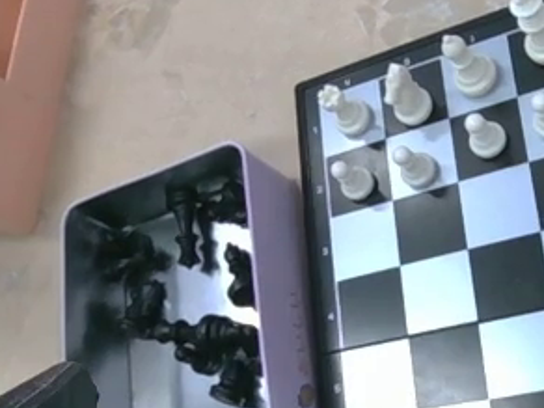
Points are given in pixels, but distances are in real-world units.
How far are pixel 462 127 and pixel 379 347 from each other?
4.10 inches

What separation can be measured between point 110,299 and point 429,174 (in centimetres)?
18.8

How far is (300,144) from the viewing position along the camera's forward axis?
40.8 centimetres

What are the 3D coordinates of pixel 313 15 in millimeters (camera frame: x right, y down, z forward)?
(24, -100, 450)

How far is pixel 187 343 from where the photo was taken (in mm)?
413

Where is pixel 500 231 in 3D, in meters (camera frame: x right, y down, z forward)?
(0.096, 0.012, 0.334)

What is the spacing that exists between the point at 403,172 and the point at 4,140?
26.0 centimetres

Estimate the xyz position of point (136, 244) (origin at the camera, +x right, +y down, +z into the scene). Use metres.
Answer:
(-0.073, 0.023, 0.449)

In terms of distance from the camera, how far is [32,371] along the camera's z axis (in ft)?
1.567

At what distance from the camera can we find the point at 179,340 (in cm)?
41.5

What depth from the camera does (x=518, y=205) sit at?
1.095 feet

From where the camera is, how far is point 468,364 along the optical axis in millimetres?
322

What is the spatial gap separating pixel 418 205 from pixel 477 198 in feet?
0.090

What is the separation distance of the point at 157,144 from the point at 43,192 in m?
0.090

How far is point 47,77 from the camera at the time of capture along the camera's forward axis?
0.531 meters

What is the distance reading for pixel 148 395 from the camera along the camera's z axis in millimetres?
422

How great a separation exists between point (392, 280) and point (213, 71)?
18.5 cm

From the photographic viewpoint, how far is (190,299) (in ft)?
1.406
